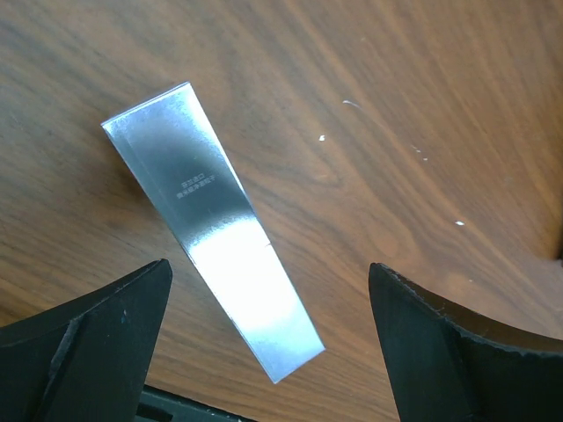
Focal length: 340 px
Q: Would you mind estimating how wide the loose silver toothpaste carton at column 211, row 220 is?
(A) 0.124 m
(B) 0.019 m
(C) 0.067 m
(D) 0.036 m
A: (D) 0.036 m
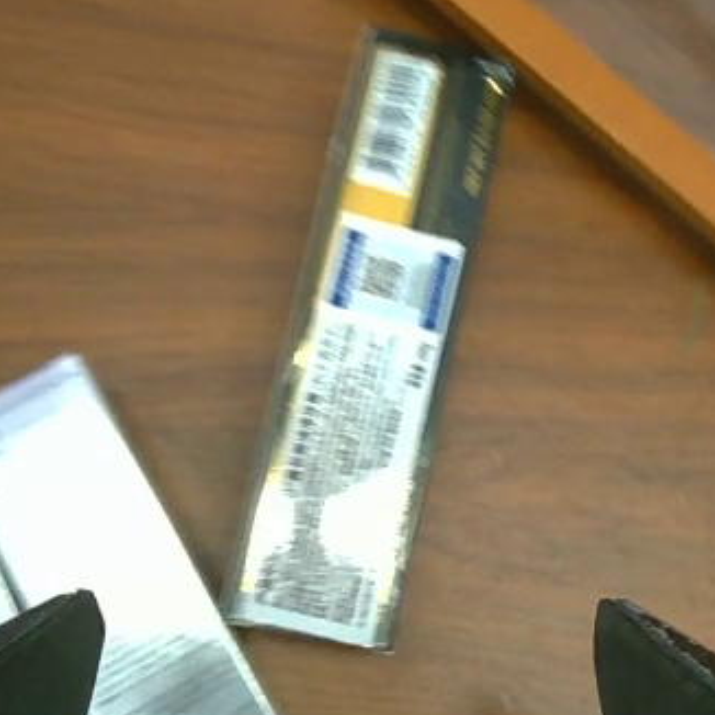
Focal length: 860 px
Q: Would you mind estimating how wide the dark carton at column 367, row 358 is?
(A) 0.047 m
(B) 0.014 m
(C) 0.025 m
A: (A) 0.047 m
